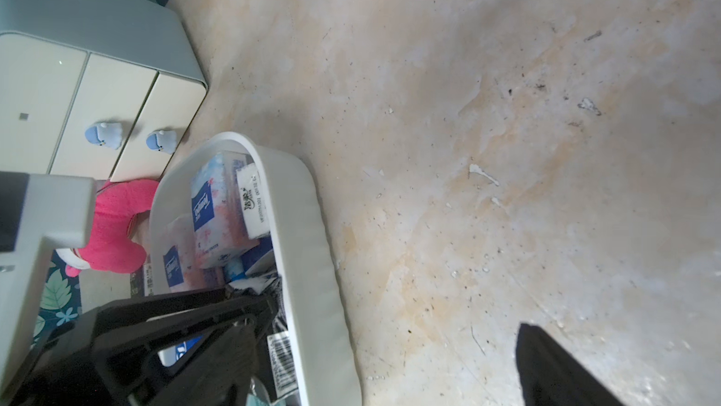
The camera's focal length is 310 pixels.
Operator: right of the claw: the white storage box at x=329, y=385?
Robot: no
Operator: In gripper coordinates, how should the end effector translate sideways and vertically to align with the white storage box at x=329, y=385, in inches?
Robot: 1.1 to the left and 4.8 down
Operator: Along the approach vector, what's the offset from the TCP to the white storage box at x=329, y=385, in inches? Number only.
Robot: 2.3
